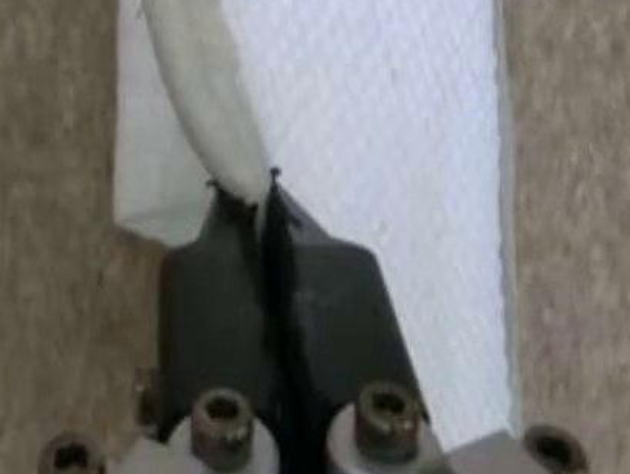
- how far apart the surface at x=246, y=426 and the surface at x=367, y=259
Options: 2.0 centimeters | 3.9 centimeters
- 3.9 centimeters
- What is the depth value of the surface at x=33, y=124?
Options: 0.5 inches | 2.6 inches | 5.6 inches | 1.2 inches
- 5.6 inches
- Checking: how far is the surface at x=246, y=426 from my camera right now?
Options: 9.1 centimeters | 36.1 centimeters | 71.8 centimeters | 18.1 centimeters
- 9.1 centimeters
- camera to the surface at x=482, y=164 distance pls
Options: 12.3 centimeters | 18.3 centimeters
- 18.3 centimeters
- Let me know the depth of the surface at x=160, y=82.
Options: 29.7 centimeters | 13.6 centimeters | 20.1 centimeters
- 13.6 centimeters
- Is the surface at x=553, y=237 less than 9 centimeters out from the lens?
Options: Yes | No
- No
